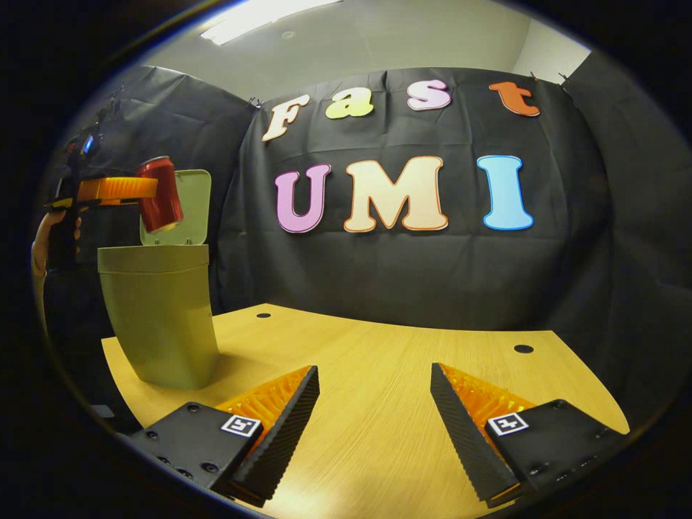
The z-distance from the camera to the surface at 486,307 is 60 cm.
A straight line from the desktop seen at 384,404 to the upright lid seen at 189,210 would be 55 cm long.
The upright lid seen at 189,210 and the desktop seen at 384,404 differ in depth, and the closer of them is the desktop.
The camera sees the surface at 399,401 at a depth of 29 cm.
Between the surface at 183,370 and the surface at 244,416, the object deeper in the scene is the surface at 183,370.
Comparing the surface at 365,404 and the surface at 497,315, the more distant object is the surface at 497,315.
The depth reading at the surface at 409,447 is 19 cm.
